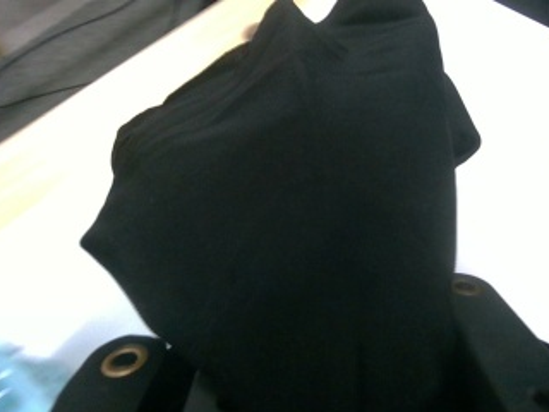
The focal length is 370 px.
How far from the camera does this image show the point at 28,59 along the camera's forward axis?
4.199 ft

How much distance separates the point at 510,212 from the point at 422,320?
0.343 metres

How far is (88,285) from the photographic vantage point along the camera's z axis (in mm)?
307

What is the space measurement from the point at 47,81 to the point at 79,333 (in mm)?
1219

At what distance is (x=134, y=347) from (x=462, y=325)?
0.188 ft

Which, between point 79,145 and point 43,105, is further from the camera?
point 43,105

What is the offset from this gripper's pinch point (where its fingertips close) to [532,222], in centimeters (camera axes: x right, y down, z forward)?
(22.9, 0.8, 22.5)

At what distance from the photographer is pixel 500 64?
1.408 ft

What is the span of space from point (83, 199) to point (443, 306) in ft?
1.123

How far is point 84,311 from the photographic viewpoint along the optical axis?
29.8 cm

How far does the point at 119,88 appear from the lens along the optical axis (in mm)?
426

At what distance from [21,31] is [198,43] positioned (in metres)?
1.228

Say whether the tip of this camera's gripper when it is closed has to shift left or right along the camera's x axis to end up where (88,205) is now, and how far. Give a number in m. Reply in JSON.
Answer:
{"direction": "left", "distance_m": 0.182}

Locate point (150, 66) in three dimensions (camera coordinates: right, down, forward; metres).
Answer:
(-0.144, -0.163, 0.443)

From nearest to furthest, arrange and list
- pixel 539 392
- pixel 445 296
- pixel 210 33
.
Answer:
pixel 539 392 → pixel 445 296 → pixel 210 33

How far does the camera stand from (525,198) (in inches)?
13.76

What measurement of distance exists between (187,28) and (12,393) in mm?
413

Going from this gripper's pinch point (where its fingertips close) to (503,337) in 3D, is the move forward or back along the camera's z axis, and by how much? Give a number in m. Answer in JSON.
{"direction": "back", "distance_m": 0.054}

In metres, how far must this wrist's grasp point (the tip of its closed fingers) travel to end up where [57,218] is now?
0.302

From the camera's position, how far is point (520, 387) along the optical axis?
1.90 inches

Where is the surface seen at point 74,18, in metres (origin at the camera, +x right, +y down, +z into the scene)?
(-0.710, -0.671, 1.373)

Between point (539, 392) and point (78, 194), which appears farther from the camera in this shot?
point (78, 194)

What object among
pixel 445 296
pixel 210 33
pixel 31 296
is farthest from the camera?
pixel 210 33

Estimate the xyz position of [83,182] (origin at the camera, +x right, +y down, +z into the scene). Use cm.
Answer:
(-17.5, -2.1, 35.5)

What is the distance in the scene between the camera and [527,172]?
36.3 centimetres

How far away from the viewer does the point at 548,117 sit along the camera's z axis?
39.5 cm

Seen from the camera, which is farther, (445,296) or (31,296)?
(31,296)
